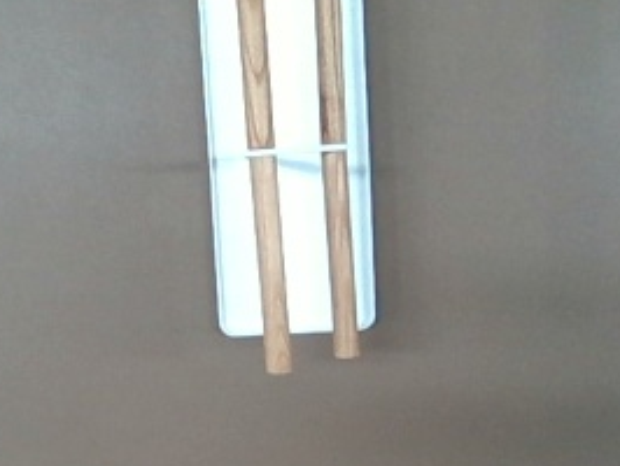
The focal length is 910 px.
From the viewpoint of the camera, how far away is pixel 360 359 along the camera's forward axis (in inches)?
24.50

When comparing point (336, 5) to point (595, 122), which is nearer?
point (336, 5)

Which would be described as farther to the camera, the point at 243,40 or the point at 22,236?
the point at 22,236

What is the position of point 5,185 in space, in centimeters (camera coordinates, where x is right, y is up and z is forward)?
(-20.8, 3.3, 60.7)

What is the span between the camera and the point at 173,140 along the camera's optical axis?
24.00 inches

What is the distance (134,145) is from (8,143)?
0.282 ft

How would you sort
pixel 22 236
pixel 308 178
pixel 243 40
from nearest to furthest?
1. pixel 243 40
2. pixel 308 178
3. pixel 22 236

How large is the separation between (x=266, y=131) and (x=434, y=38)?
7.06 inches

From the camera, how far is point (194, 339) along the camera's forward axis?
2.027 ft

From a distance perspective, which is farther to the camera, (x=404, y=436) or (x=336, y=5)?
(x=404, y=436)

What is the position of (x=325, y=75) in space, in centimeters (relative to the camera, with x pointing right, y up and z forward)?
(0.7, 8.6, 51.0)

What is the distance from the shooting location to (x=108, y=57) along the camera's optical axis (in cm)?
60.5

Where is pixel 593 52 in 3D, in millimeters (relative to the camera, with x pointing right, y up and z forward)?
(182, 115, 615)

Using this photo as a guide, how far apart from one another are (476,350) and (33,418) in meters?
0.312

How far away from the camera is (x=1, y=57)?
602 mm

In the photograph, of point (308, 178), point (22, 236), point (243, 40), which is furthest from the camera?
point (22, 236)

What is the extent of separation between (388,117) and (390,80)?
2.4cm

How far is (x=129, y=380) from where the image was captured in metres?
0.618

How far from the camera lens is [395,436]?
0.626 metres

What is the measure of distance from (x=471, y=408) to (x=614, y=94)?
0.228 metres

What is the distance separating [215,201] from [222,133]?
0.044 m

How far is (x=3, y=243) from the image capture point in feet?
1.999

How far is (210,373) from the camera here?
2.032ft
